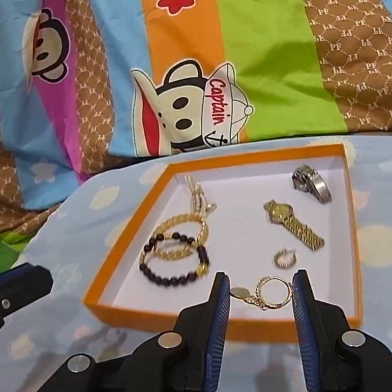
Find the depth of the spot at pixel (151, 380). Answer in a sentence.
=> From the viewpoint of this photo, the spot at pixel (151, 380) is 63 millimeters away.
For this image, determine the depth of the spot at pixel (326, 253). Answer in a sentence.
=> The spot at pixel (326, 253) sits 221 millimeters from the camera.
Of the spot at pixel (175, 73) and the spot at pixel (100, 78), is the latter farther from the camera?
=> yes
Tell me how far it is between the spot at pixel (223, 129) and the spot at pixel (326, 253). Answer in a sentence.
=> A string stretched from the spot at pixel (223, 129) to the spot at pixel (326, 253) would measure 302 millimeters.
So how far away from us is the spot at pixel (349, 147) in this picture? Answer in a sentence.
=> The distance from the camera to the spot at pixel (349, 147) is 321 millimeters.
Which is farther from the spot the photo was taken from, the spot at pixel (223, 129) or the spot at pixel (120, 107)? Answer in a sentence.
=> Of the spot at pixel (223, 129) and the spot at pixel (120, 107), the more remote from the camera is the spot at pixel (120, 107).
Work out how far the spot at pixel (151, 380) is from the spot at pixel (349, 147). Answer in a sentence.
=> The 3D distance between the spot at pixel (151, 380) and the spot at pixel (349, 147) comes to 336 millimeters.
